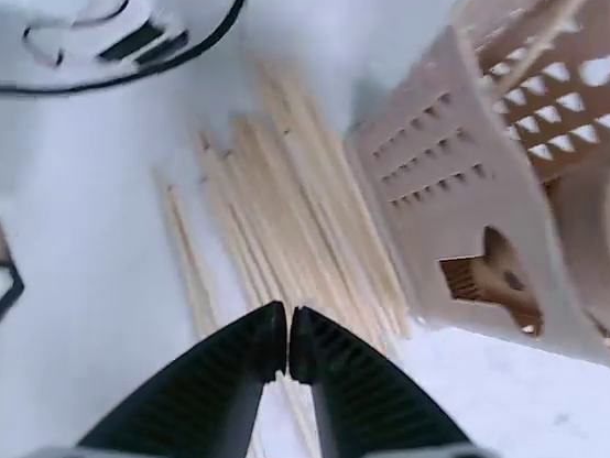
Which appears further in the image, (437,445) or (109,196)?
(109,196)

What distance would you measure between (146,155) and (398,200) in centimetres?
15.2

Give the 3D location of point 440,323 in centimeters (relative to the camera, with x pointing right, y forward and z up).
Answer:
(8.4, 30.4, -5.8)

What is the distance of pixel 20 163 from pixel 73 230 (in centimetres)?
4.8

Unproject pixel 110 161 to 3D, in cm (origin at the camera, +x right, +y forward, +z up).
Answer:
(-11.5, 29.6, 4.0)

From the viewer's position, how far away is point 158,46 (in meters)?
0.311

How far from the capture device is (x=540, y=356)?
334 millimetres

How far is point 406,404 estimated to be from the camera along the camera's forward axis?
9.4cm

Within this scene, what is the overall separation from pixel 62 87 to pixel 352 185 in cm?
18.5

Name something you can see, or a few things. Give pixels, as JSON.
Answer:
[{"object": "basket", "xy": [464, 182]}]

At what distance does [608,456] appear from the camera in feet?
1.109

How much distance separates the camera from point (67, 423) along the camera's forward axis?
0.906 ft

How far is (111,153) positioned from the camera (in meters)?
0.297

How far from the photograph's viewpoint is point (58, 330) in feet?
0.919

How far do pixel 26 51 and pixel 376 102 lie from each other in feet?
0.707

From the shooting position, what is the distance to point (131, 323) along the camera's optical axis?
288 millimetres

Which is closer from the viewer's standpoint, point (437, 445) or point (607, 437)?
point (437, 445)
